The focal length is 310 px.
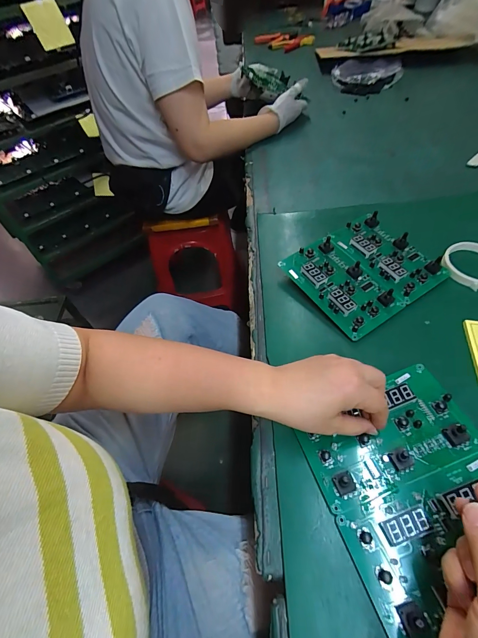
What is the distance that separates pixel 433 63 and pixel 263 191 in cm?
97.2

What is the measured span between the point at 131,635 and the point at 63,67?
1.432 metres

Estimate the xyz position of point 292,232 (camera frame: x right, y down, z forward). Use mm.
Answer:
(99, -161, 583)

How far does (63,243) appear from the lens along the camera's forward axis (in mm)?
1350

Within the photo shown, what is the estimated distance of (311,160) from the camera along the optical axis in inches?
29.27

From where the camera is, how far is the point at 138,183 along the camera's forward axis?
1.063 metres

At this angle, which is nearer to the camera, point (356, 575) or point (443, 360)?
point (356, 575)

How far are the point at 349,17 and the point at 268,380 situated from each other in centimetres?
211.0

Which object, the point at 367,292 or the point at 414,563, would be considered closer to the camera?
the point at 414,563

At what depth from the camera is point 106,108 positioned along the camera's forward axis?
74.5 centimetres

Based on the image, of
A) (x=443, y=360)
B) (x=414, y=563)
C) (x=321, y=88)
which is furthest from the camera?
(x=321, y=88)

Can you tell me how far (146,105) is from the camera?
28.55 inches

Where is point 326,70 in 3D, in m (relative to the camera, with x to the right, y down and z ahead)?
(0.306, -0.872, 1.104)

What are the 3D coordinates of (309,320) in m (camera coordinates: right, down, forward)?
(0.102, 0.002, 0.452)

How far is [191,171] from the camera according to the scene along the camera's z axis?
2.938 feet

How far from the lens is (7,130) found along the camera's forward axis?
42.95 inches

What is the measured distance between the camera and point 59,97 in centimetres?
110.3

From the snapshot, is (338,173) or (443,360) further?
(338,173)

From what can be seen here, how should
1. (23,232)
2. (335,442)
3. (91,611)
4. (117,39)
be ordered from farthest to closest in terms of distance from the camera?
(23,232) → (117,39) → (335,442) → (91,611)

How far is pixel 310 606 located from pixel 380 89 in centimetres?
126.4

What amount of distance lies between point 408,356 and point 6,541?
43.0cm

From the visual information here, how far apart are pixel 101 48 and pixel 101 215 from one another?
0.774m

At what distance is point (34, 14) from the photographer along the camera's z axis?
37.41 inches
